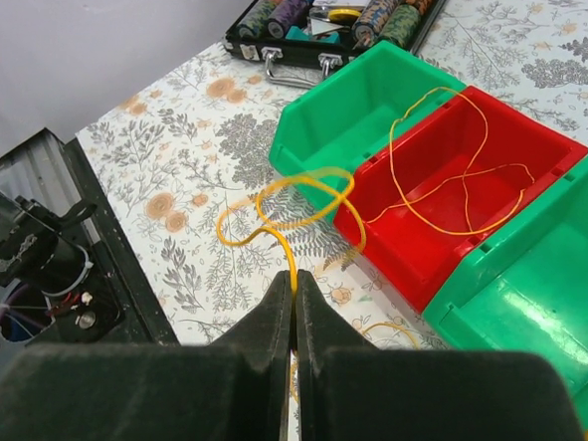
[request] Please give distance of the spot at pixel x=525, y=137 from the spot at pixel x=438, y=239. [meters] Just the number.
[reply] 0.115
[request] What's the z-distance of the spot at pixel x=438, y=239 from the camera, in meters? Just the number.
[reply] 0.373
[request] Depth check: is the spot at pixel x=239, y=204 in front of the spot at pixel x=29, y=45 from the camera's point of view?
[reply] yes
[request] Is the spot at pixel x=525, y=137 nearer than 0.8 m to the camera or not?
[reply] yes
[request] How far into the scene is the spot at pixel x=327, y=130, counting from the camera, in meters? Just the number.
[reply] 0.462
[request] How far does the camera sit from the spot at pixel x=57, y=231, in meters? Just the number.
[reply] 0.411
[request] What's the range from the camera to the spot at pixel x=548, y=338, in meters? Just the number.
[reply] 0.303
